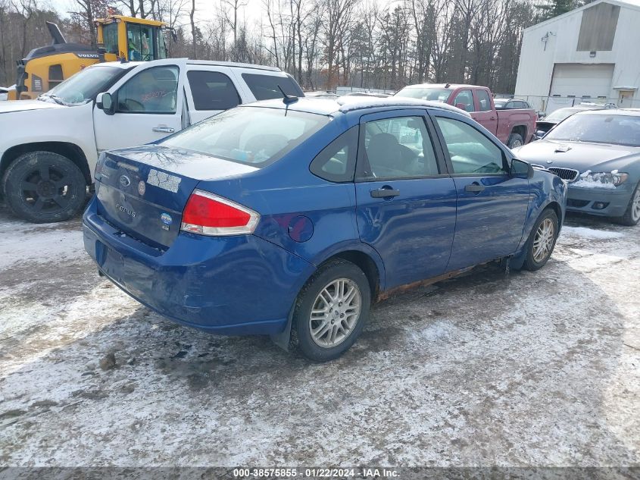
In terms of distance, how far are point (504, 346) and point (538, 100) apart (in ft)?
132

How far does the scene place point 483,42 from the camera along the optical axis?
47.9 meters

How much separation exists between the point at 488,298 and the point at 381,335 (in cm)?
139

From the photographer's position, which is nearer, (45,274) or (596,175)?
(45,274)

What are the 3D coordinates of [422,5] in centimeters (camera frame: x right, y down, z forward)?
(1001, -2290, 4825)

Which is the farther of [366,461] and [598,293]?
[598,293]

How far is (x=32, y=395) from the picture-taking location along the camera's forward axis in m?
2.84

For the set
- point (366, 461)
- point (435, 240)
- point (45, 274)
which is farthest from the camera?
point (45, 274)

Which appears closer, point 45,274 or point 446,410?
point 446,410

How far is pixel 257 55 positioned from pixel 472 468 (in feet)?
157

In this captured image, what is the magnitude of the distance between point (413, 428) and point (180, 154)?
2.26 m

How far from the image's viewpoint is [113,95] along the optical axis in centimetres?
630

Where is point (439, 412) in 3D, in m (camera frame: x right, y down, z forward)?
(0.70, 1.01, 2.89)

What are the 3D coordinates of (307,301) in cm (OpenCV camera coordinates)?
(-8, 38, 307)

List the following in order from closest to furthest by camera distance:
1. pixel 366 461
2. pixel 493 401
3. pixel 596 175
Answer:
1. pixel 366 461
2. pixel 493 401
3. pixel 596 175

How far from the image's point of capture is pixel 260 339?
3.63 meters

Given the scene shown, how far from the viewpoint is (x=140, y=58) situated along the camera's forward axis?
47.8 ft

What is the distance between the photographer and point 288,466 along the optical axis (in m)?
2.42

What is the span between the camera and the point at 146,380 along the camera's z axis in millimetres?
3033

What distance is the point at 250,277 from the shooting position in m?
2.78

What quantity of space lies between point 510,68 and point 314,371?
189 ft

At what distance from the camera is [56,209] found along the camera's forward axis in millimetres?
6367

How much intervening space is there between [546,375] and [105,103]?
18.9 ft
